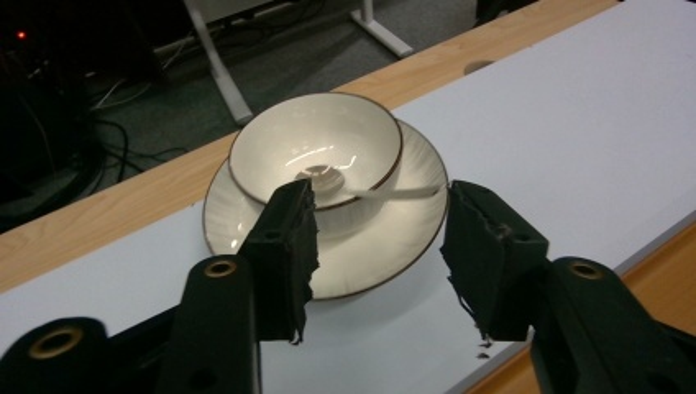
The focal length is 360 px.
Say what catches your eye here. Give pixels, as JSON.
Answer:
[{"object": "small white spoon", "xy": [361, 187]}]

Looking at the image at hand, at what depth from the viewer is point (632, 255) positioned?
0.24m

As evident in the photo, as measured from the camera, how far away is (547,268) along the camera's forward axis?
73 mm

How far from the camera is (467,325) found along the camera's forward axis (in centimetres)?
22.1

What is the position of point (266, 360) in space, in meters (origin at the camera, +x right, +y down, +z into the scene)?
(-0.051, 0.102, 0.222)

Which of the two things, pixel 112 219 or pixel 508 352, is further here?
pixel 112 219

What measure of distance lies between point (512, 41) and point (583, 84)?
12.7cm

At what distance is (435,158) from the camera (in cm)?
26.7

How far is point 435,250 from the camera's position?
10.05 inches

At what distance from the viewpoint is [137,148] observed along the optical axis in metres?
1.40

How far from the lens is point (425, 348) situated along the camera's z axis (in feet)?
0.71

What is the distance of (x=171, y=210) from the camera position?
0.34 m

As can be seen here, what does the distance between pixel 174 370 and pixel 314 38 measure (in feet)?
6.16

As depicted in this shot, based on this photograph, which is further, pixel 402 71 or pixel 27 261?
pixel 402 71

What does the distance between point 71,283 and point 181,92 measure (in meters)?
1.53

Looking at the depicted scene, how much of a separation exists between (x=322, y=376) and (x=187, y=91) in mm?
1664

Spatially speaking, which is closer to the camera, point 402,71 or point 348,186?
point 348,186

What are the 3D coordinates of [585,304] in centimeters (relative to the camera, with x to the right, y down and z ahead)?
(4.1, 1.8, 6.1)
